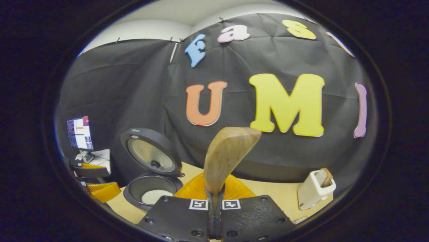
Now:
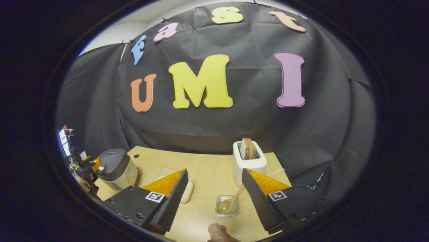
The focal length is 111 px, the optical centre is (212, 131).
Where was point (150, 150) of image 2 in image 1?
[197, 169]
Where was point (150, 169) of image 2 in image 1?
hidden
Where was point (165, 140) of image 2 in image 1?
hidden
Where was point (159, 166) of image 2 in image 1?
hidden
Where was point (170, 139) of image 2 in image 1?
hidden
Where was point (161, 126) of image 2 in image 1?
hidden
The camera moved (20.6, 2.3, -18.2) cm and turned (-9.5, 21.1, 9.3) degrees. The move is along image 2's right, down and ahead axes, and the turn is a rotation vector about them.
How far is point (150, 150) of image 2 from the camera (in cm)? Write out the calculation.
Match in image 1: (197, 169)
Lens distortion: too large to triangulate
Depth ≈ 85.9 cm
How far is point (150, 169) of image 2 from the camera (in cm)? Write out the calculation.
Match in image 1: hidden, so can't triangulate
Depth ≈ 62.0 cm
